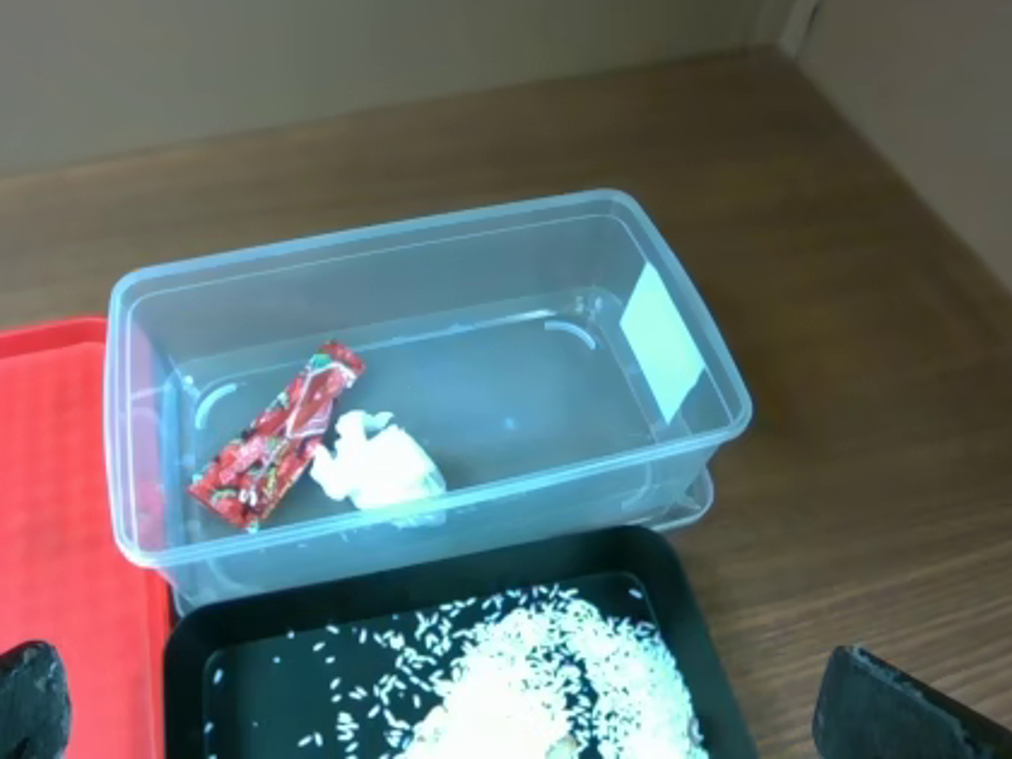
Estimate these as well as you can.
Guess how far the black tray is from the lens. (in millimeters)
Around 399 mm.

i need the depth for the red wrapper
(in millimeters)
Around 456 mm.

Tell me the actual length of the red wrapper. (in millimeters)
Around 129 mm.

